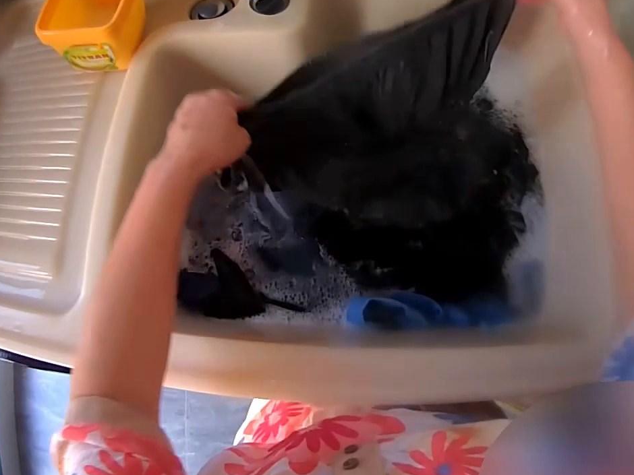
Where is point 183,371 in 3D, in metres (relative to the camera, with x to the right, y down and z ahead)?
(-0.139, 0.141, 0.402)

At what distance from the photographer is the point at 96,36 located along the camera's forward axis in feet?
1.246

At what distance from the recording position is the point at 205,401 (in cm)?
115.8

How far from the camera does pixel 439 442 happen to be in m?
0.252

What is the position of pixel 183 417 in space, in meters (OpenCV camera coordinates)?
(-0.410, 0.553, 1.142)

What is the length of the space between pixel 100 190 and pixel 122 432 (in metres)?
0.285

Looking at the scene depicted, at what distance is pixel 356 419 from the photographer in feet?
1.052

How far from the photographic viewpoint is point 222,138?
13.34 inches

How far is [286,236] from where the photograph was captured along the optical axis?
528 mm

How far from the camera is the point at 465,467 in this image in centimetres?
21.6

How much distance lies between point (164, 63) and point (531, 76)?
52.5cm

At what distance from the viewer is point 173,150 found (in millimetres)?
324

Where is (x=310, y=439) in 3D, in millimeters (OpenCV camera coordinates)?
(-6, 157, 296)

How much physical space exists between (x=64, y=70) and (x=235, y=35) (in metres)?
0.276

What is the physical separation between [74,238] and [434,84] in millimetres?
427

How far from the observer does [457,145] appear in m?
0.513
